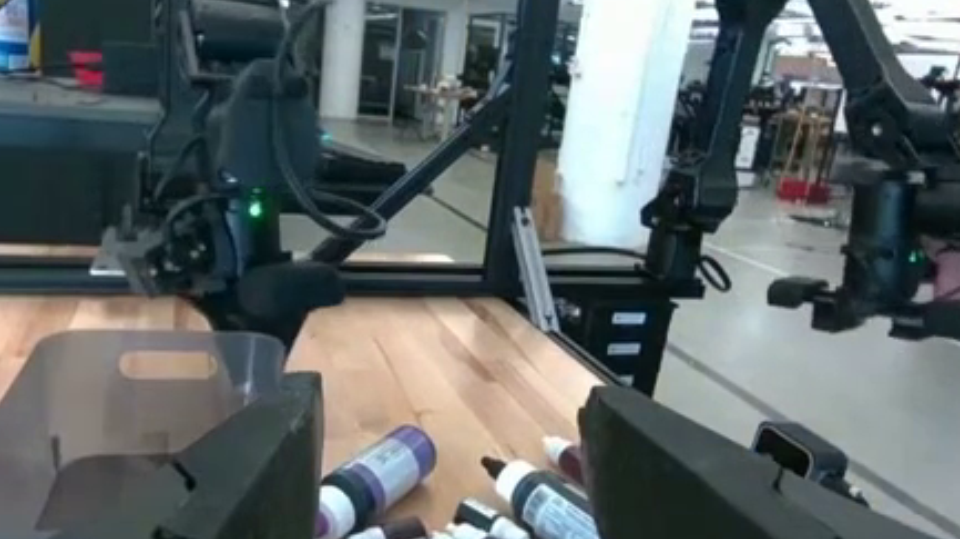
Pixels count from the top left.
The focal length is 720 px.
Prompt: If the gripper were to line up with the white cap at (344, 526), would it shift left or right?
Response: Left

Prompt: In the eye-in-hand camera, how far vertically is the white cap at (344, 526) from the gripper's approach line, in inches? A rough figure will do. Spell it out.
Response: Down: eight inches

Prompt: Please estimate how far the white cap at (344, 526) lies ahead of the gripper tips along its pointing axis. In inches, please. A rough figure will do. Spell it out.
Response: Eight inches

